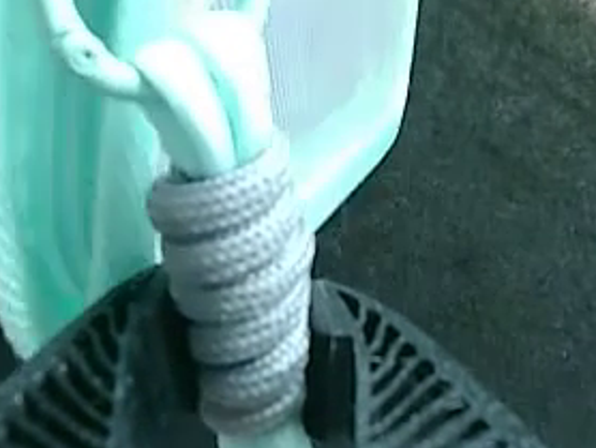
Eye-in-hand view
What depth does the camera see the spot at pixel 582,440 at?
~31 centimetres
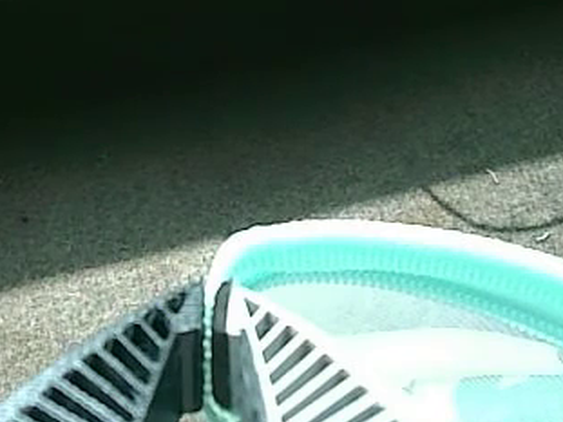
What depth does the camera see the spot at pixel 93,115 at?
~37 centimetres
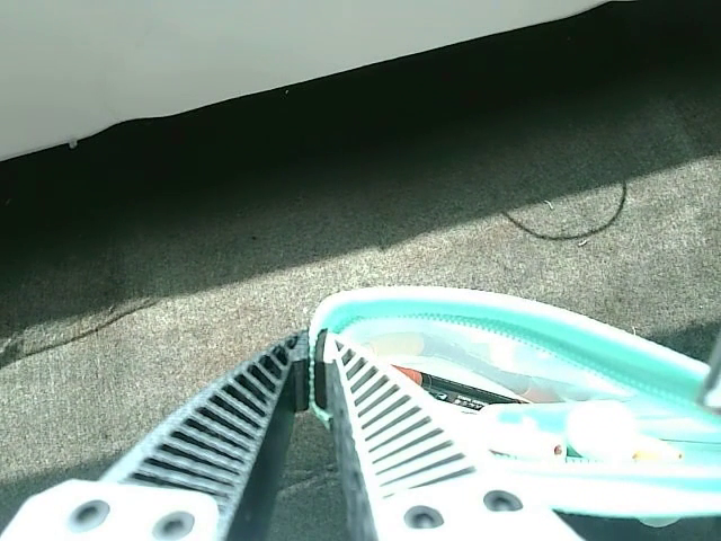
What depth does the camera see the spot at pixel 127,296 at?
~33 centimetres
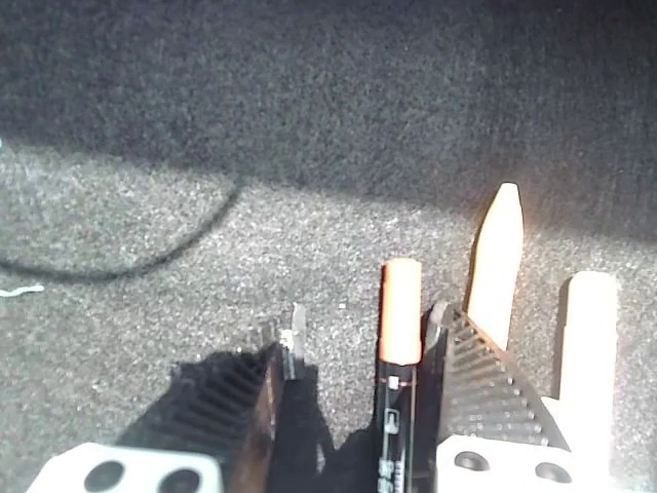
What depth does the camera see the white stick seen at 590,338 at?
~13 centimetres
